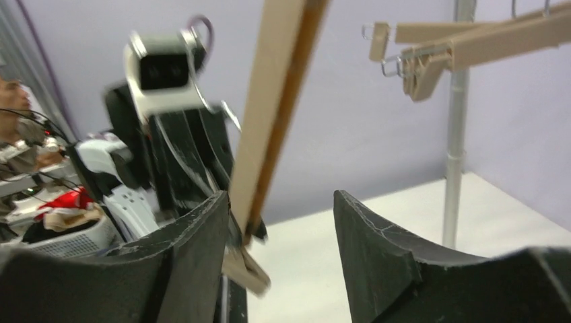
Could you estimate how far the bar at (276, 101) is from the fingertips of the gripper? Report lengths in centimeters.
4.7 cm
